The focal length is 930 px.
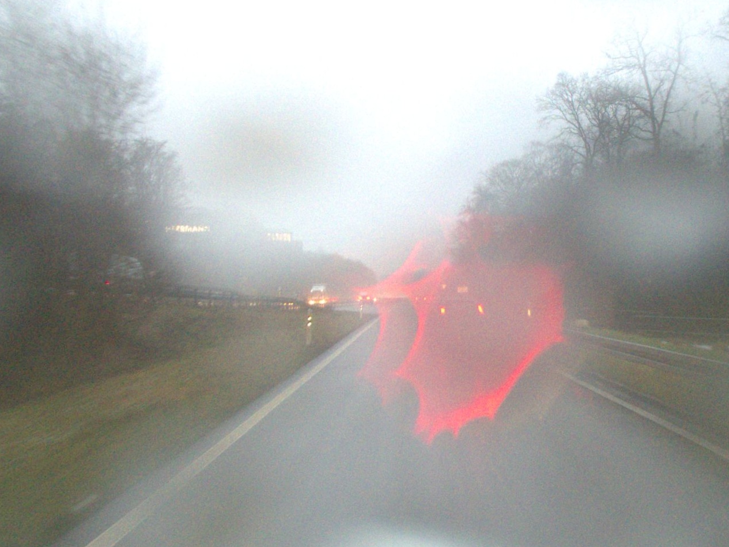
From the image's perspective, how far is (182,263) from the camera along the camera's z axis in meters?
25.4

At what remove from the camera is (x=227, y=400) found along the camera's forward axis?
13.8 m

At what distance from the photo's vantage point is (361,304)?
188 feet

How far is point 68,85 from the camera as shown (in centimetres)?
1840

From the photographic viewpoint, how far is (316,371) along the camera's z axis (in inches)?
744

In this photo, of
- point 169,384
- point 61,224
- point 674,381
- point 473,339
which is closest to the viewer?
point 674,381

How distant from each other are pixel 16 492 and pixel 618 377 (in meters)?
11.9

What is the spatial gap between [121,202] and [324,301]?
737 centimetres

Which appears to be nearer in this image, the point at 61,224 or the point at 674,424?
the point at 674,424

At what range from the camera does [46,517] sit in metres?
6.73

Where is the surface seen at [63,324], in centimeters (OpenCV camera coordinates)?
(-681, 111, 2181)

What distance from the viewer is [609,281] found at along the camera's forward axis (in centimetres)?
4284

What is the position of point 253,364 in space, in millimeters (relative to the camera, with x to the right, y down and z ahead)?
(-2327, 1836, 19811)

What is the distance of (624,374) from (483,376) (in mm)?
10555

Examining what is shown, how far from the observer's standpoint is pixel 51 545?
19.8 ft

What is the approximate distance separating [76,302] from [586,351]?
456 inches

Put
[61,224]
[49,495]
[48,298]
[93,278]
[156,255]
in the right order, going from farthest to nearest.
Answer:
[156,255] → [93,278] → [48,298] → [61,224] → [49,495]

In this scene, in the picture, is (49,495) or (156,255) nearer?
(49,495)

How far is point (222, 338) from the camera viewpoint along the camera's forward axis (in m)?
32.4

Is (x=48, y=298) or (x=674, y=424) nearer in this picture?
(x=674, y=424)

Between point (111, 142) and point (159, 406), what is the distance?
457 inches

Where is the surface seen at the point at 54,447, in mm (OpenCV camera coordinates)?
(-2975, 1602, 9208)

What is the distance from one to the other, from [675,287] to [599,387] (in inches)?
951
